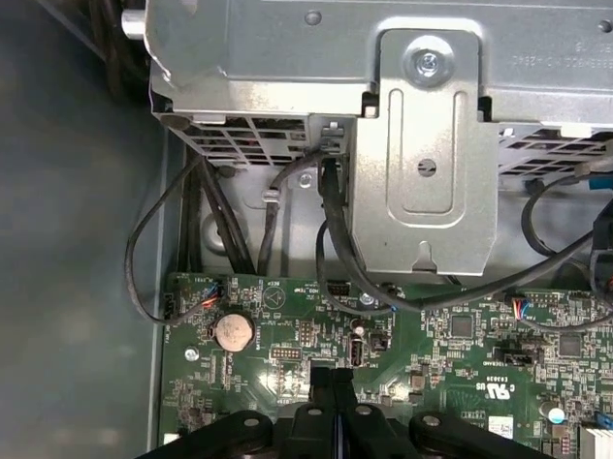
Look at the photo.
(1) the depth at the spot at <555, 275>? Answer in a sentence.
Solution: I'd estimate 21.9 cm.
(2) So how far is the spot at <347, 119> from the spot at <375, 353>? Tell me briefly.
Solution: approx 13.0 cm
(3) Need depth of the spot at <347, 119> from the camera. Answer in a sentence.
Solution: Its depth is about 13.6 cm.
(4) From where this photo was taken, how far away is the spot at <555, 411>? Tell me briefly.
Solution: 19.5 cm.
(5) Estimate the real-world distance between the spot at <555, 411> and the spot at <555, 275>. Tell me briefly.
Solution: Roughly 7.3 cm.
